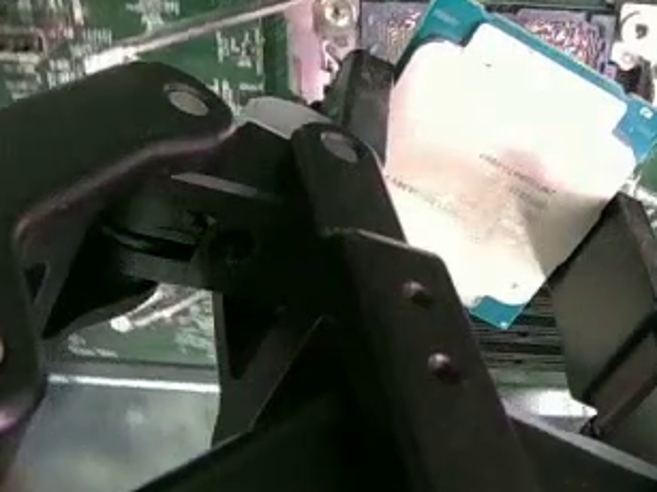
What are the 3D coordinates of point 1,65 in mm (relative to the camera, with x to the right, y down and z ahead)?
(-81, -46, 221)

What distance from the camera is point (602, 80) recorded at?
5.48 inches

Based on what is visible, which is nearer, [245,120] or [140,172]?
[140,172]

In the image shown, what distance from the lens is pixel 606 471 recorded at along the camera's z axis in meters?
0.088

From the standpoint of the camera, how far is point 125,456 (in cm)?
23.9

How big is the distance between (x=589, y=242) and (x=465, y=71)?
1.57 inches

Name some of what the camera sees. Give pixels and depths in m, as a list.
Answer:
- cpu [508,172]: 0.146 m

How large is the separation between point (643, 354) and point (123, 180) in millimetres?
79

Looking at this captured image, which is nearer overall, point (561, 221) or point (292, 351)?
point (292, 351)

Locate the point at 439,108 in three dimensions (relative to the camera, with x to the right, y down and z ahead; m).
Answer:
(0.019, -0.023, 0.141)

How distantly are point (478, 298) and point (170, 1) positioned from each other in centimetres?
10.4

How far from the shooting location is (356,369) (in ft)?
0.271

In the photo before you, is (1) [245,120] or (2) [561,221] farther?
(2) [561,221]

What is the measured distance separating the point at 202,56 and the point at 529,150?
99 millimetres

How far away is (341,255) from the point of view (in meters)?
0.091

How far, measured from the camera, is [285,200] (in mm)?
110

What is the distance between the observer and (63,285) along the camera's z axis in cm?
10.3

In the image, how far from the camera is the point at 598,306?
0.141 m
